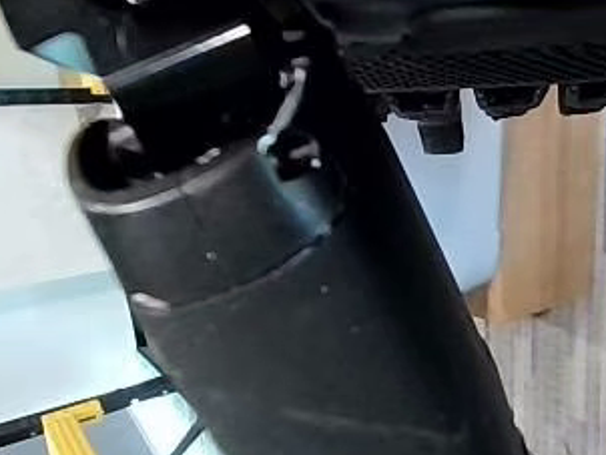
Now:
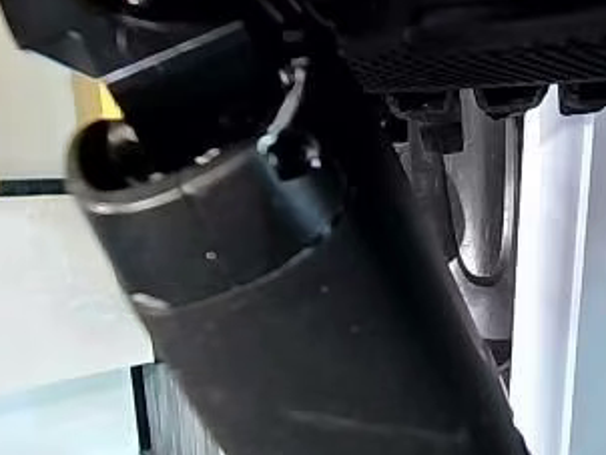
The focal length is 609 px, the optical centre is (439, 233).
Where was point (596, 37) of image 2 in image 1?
on the gripper
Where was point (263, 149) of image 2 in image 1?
on the gripper
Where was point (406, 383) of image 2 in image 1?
on the gripper
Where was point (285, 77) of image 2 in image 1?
on the gripper
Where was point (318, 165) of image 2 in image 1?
on the gripper
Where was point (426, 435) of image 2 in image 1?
on the gripper
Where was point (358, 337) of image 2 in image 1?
on the gripper
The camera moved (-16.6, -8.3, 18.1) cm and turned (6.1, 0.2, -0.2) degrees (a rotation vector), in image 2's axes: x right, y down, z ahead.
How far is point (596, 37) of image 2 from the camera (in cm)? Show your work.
Same point in image 1: it moves with the camera, so can't triangulate
Estimated depth ≈ 6.7 cm
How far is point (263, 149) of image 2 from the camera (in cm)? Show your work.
Same point in image 1: it moves with the camera, so can't triangulate
Estimated depth ≈ 6.0 cm
